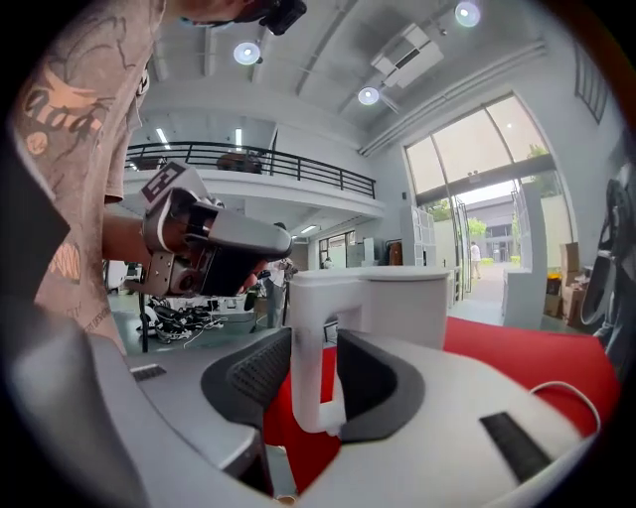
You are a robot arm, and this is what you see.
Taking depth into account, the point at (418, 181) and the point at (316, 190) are 2.67 meters apart.
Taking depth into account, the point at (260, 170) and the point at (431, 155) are 4.10 meters apart.
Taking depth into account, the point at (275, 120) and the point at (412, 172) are 3.77 meters apart.
